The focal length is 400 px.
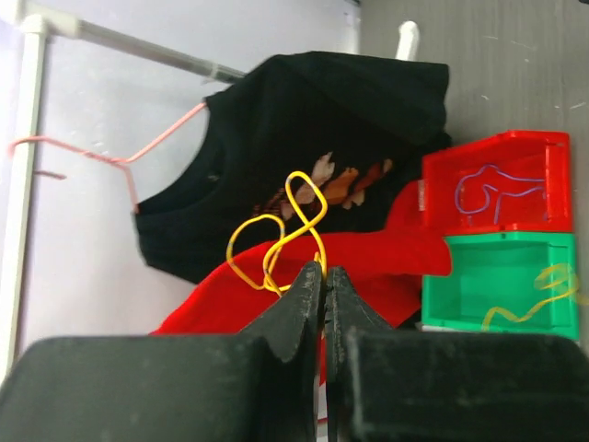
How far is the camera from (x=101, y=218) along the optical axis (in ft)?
2.029

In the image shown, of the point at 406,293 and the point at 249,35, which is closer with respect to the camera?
the point at 406,293

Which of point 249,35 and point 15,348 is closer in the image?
point 15,348

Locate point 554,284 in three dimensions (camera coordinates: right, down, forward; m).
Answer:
(0.296, 0.072, 0.426)

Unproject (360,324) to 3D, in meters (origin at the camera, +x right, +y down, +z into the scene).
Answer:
(0.015, 0.023, 0.087)

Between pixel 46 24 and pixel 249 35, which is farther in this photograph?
pixel 249 35

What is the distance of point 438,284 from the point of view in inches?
21.63

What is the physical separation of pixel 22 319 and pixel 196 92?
1.471ft

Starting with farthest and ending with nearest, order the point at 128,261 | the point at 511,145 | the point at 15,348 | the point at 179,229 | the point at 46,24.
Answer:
1. the point at 128,261
2. the point at 179,229
3. the point at 511,145
4. the point at 46,24
5. the point at 15,348

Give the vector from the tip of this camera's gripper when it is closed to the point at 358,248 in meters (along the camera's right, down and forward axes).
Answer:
(0.055, 0.009, 0.250)

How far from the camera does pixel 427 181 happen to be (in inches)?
21.95

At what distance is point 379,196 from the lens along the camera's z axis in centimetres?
69.2

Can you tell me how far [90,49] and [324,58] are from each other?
1.357 feet

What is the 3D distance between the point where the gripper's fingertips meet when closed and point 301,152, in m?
0.367

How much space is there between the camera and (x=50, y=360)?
3.5 centimetres

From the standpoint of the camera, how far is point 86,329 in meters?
0.602

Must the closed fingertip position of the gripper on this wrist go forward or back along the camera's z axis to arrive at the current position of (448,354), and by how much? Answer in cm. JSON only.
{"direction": "back", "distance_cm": 11.6}

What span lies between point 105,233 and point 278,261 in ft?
1.217

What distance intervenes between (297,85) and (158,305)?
1.401ft

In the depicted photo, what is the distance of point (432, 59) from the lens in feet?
2.194

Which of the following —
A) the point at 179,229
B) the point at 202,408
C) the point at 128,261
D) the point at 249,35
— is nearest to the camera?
the point at 202,408

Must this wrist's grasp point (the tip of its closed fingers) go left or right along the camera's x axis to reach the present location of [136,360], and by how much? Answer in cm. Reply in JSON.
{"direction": "left", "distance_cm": 2.4}

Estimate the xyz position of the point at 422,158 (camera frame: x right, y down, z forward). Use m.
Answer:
(0.188, -0.091, 0.567)

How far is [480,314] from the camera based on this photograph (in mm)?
543

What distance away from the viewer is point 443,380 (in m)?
0.031

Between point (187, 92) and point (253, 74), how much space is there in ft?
1.084

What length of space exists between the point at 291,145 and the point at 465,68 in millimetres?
337
